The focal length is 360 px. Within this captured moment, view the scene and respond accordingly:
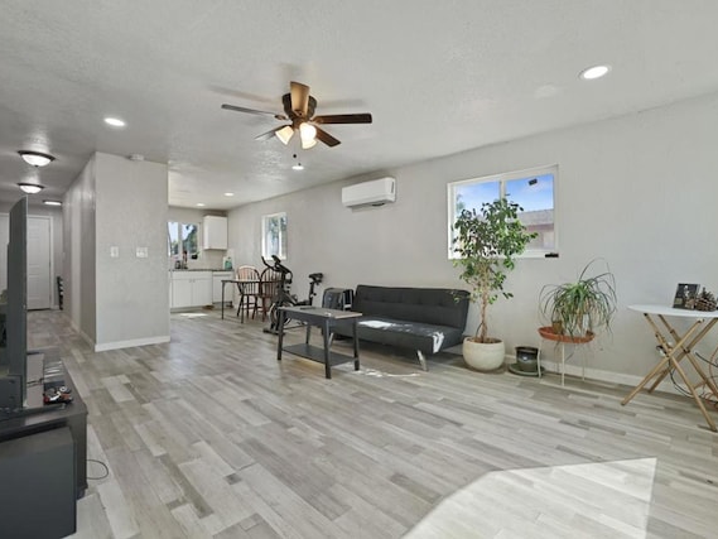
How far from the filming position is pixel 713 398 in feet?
8.71

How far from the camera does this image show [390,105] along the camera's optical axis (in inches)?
119

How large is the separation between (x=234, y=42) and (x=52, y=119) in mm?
2372

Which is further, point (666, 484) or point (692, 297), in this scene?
point (692, 297)

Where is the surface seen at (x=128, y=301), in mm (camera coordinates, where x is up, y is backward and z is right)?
(-399, -4639, -2912)

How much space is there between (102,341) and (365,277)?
135 inches

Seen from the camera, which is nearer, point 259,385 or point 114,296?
point 259,385

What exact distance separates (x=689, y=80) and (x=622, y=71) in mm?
588

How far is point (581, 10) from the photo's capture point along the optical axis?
1839mm

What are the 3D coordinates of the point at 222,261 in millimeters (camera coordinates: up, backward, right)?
(192, -9170, -3426)

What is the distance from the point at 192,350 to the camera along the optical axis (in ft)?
14.7

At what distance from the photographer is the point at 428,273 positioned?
4570 millimetres

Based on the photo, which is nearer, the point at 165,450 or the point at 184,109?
the point at 165,450

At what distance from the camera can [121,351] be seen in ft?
14.5

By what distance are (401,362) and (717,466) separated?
2.53m

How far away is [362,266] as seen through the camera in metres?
5.45

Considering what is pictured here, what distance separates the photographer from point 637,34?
6.59 feet

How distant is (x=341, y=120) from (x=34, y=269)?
29.5ft

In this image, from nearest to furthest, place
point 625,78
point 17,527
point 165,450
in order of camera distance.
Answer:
point 17,527
point 165,450
point 625,78

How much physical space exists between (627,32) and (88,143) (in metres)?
4.95

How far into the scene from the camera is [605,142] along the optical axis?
319cm

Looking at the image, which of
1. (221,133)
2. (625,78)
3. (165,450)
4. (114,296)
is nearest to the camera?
(165,450)

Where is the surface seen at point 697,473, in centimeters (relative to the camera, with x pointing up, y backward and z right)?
(-105, -176, 173)
